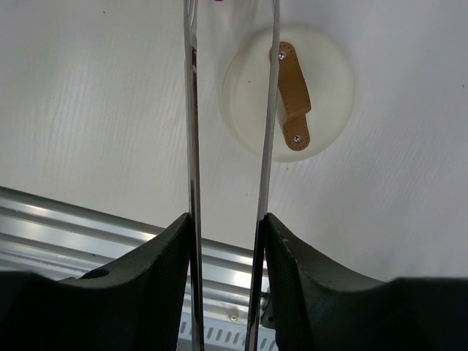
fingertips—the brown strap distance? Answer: 11.5 centimeters.
